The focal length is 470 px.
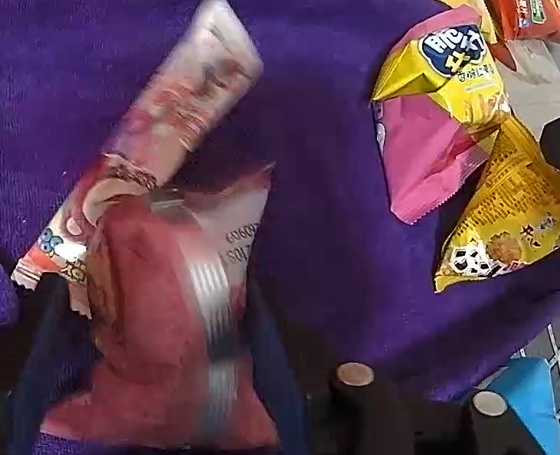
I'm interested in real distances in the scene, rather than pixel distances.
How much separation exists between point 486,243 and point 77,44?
211 mm

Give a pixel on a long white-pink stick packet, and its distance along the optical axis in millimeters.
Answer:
[165, 109], 160 millimeters

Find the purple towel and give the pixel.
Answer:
(28, 61)

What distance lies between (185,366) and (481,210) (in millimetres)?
168

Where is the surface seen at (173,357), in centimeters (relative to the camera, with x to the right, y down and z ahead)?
(-2.5, 3.2, 11.1)

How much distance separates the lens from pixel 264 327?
0.101 m

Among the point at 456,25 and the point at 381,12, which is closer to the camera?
the point at 456,25

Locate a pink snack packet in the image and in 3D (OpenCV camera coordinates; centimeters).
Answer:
(181, 314), at (-2.3, 2.1, 11.1)

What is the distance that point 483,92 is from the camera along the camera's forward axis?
0.211 m

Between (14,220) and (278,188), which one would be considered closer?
(14,220)

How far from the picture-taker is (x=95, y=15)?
0.574 feet

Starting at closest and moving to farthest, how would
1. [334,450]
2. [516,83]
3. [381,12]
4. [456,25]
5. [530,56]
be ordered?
[334,450] < [456,25] < [381,12] < [516,83] < [530,56]

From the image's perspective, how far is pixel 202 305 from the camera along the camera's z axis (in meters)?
0.111

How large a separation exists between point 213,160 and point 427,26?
5.47 inches

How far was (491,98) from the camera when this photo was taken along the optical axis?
214 mm

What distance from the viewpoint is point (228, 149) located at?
0.647 ft

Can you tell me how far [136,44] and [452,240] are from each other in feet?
0.578

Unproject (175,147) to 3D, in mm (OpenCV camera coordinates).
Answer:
(-36, -28, 158)

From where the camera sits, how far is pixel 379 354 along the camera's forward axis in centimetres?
20.1

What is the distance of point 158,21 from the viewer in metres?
0.192
